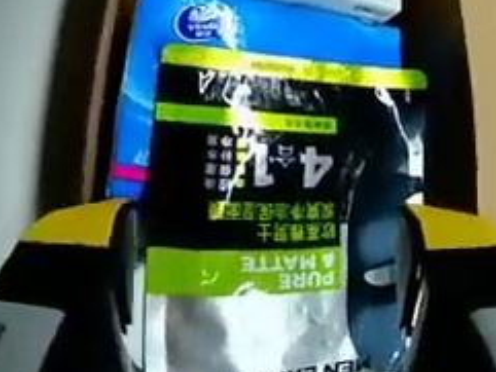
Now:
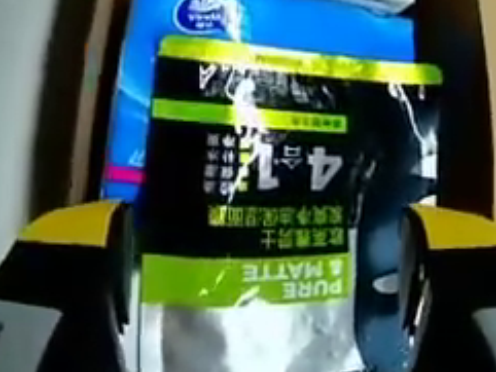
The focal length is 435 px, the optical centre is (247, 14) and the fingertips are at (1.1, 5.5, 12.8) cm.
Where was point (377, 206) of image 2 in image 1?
[367, 203]
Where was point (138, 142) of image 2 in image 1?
[143, 143]
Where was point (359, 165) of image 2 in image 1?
[348, 164]
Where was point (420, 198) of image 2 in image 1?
[408, 196]
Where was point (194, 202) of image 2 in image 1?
[195, 197]
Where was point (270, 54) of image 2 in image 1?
[264, 61]
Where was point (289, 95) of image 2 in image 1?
[282, 99]
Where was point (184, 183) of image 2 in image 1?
[186, 180]
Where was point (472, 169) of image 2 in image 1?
[456, 168]
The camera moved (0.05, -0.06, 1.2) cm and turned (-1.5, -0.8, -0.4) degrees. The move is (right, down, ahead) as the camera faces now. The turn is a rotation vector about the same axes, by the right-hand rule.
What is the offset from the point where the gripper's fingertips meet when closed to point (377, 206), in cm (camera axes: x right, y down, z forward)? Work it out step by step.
Same point in image 1: (367, 203)
Lens distortion: large, but it has little effect on this depth
Corrected for the turn = (367, 203) rotated by (1.5, 0.8, 0.4) degrees = (371, 191)
Parallax in y = 191 − 206 = -15 px
Pixels from centre = 191 − 14 = 177 px
Depth = (focal length × move down − pixels from centre × move ahead) ÷ parallax = (435 × (-0.06) − 177 × 1.2) ÷ (-15) = (-26.1 − 212.4) ÷ (-15) = -238.5 ÷ (-15) = 15.9 cm
Right of the camera ≈ 5.3 cm
Down from the camera ≈ 7.8 cm
Offset = (right, down, depth) − fingertips = (5.3, 7.8, 15.9) − (1.1, 5.5, 12.8) = (4.2, 2.3, 3.1) cm
Between the fingers? no
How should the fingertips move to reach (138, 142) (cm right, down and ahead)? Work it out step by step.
Same point in image 1: (143, 143)
Lens distortion: small
Corrected for the turn = (143, 143) rotated by (1.5, 0.8, 0.4) degrees = (149, 130)
Parallax in y = 130 − 142 = -12 px
Pixels from centre = 130 − 14 = 116 px
Depth = (focal length × move down − pixels from centre × move ahead) ÷ parallax = (435 × (-0.06) − 116 × 1.2) ÷ (-12) = (-26.1 − 139.2) ÷ (-12) = -165.3 ÷ (-12) = 13.8 cm
Right of the camera ≈ -3.6 cm
Down from the camera ≈ 4.3 cm
Offset = (right, down, depth) − fingertips = (-3.6, 4.3, 13.8) − (1.1, 5.5, 12.8) = (-4.7, -1.2, 1.0) cm
Between the fingers? maybe
